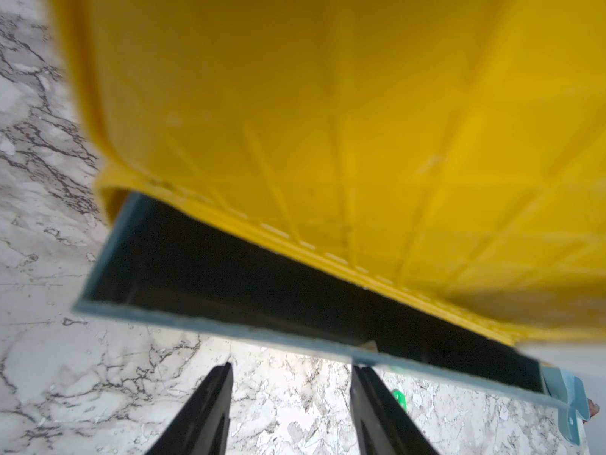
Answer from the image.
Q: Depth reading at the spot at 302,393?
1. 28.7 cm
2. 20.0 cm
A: 2
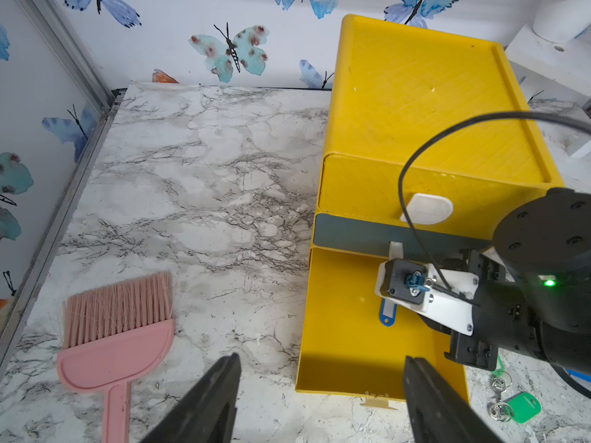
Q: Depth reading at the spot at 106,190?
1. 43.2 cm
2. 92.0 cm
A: 1
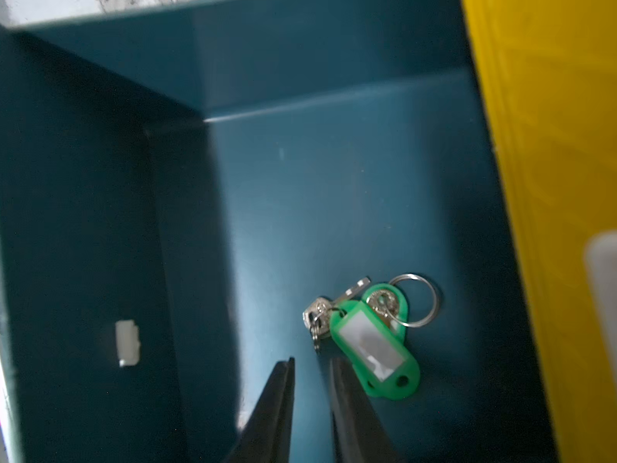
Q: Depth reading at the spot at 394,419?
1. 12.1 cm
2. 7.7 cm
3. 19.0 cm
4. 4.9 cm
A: 1
